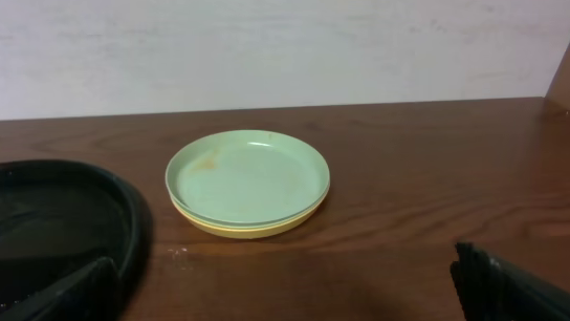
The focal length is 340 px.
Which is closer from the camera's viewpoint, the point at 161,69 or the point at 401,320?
the point at 401,320

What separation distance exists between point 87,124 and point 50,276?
34.5cm

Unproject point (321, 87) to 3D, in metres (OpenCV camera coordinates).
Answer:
(0.064, -0.131, 0.608)

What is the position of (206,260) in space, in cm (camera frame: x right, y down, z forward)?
(-7.2, 9.2, 31.4)

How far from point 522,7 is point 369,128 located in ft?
1.092

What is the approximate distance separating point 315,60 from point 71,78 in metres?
0.415

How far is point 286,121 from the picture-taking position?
56.7 centimetres

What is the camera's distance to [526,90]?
2.123 feet

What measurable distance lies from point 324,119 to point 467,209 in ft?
0.888

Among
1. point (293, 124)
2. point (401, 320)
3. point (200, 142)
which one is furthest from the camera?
point (293, 124)

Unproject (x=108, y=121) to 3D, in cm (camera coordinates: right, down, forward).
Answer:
(-30.4, -6.8, 57.5)

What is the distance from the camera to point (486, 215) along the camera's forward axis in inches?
14.30

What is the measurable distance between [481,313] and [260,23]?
0.530 m

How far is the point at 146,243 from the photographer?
32.9 centimetres

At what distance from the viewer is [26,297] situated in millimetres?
276

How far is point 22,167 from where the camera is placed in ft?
1.372

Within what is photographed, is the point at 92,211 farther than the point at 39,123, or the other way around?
the point at 39,123

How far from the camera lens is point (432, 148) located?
1.598ft

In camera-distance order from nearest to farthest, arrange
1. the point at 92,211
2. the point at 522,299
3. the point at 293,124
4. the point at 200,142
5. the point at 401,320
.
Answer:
the point at 522,299 → the point at 401,320 → the point at 92,211 → the point at 200,142 → the point at 293,124

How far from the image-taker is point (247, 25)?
0.541 metres

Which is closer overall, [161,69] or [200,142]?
[200,142]

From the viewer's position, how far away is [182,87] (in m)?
0.586

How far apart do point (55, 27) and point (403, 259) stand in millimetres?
591
